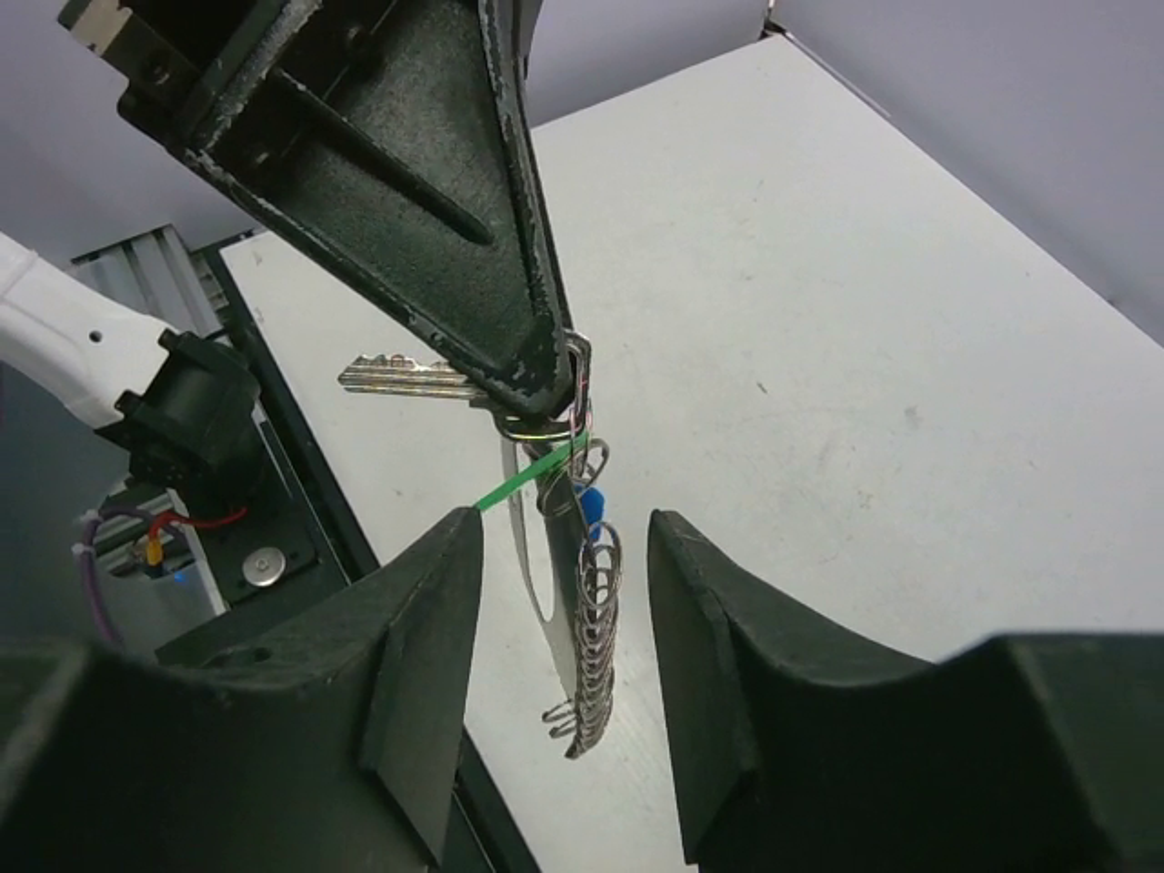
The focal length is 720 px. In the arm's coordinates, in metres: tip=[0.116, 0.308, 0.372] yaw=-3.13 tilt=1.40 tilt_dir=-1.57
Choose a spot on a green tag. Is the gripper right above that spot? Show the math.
Green tag: at (537, 470)
Spot straight below the gripper: (563, 557)
Error right in the image ≈ -0.006 m
Error up in the image ≈ 0.011 m
Image right, in the arm's axes = (cos(yaw), sin(yaw)) = (cos(-3.13), sin(-3.13)) = (-1.000, -0.012)
Image up, in the arm's axes = (-sin(yaw), cos(yaw)) = (0.012, -1.000)
Move = error right * image right + error up * image up = -0.006 * (-1.000, -0.012) + 0.011 * (0.012, -1.000) = (0.006, -0.011) m
Target = tip + move = (0.116, 0.308) + (0.006, -0.011) = (0.122, 0.297) m
Distance to move = sqrt(0.006^2 + (-0.011)^2) = 0.013 m
Lined up (within 0.02 m)? 0.013 < 0.02, so yes
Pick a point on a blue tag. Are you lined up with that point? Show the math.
Blue tag: at (592, 508)
Spot straight below the gripper: (563, 557)
Error right in the image ≈ 0.006 m
Error up in the image ≈ 0.008 m
Image right, in the arm's axes = (cos(yaw), sin(yaw)) = (cos(-3.13), sin(-3.13)) = (-1.000, -0.012)
Image up, in the arm's axes = (-sin(yaw), cos(yaw)) = (0.012, -1.000)
Move = error right * image right + error up * image up = 0.006 * (-1.000, -0.012) + 0.008 * (0.012, -1.000) = (-0.006, -0.008) m
Target = tip + move = (0.116, 0.308) + (-0.006, -0.008) = (0.110, 0.300) m
Distance to move = sqrt((-0.006)^2 + (-0.008)^2) = 0.010 m
Lined up (within 0.02 m)? 0.010 < 0.02, so yes
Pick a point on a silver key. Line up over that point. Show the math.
Silver key: at (410, 381)
Spot straight below the gripper: (563, 557)
Error right in the image ≈ -0.033 m
Error up in the image ≈ 0.024 m
Image right, in the arm's axes = (cos(yaw), sin(yaw)) = (cos(-3.13), sin(-3.13)) = (-1.000, -0.012)
Image up, in the arm's axes = (-sin(yaw), cos(yaw)) = (0.012, -1.000)
Move = error right * image right + error up * image up = -0.033 * (-1.000, -0.012) + 0.024 * (0.012, -1.000) = (0.033, -0.024) m
Target = tip + move = (0.116, 0.308) + (0.033, -0.024) = (0.149, 0.284) m
Distance to move = sqrt(0.033^2 + (-0.024)^2) = 0.041 m
Already lined up (within 0.02 m)? 0.041 >= 0.02, so no
